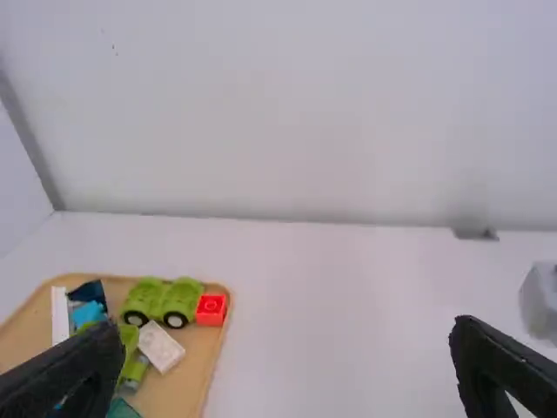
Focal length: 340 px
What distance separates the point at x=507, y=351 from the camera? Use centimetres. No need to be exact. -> approx. 7 cm
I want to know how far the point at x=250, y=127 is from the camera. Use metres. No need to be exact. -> approx. 0.54 m
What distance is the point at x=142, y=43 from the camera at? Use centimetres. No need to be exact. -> approx. 49 cm
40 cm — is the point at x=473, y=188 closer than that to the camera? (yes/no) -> no
